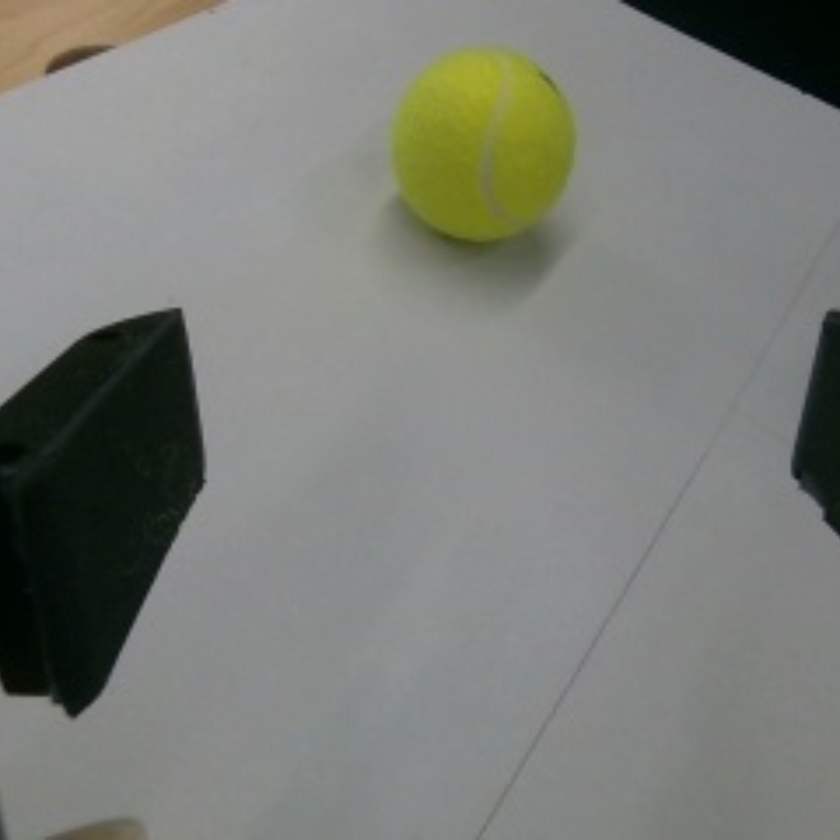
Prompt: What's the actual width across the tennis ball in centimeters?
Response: about 6.3cm

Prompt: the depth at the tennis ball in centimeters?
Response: about 24.7cm

